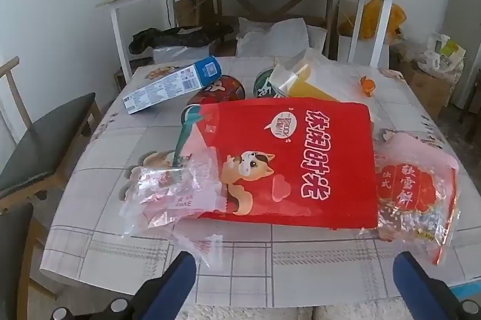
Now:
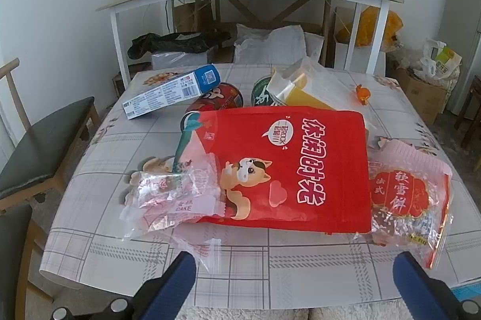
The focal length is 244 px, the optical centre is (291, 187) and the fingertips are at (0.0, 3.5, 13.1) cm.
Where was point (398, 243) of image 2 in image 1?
[405, 239]
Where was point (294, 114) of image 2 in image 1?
[297, 106]
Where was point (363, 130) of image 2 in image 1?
[368, 122]
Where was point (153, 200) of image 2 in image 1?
[153, 195]
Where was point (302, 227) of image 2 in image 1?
[306, 223]
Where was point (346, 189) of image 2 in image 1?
[352, 183]
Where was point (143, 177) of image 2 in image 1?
[143, 172]
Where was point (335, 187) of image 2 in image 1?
[340, 181]
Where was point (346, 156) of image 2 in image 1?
[352, 149]
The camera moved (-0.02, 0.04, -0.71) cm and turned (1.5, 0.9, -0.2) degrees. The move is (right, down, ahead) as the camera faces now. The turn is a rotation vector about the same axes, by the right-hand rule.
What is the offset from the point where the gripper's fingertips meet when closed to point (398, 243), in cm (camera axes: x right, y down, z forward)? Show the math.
Match in image 1: (405, 239)
Lens distortion: too large to triangulate
Depth ≈ 22.6 cm
Right of the camera ≈ 10.9 cm
Down from the camera ≈ 5.7 cm
From the fingertips = (right, down, depth) − fingertips = (10.9, 5.7, 22.6) − (0.0, 3.5, 13.1) = (10.9, 2.2, 9.5) cm
Would closing now pinch that exact spot? no
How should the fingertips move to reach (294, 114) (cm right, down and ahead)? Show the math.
Match in image 1: (297, 106)
Lens distortion: small
Corrected for the turn = (297, 106) rotated by (-1.5, -0.9, 0.2) degrees = (293, 113)
Shift in x = 293 − 294 = -1 px, too small to triangulate
Depth ≈ 24.8 cm
Right of the camera ≈ 0.3 cm
Down from the camera ≈ -7.7 cm
From the fingertips = (right, down, depth) − fingertips = (0.3, -7.7, 24.8) − (0.0, 3.5, 13.1) = (0.3, -11.2, 11.7) cm
Would closing now pinch that exact spot? no
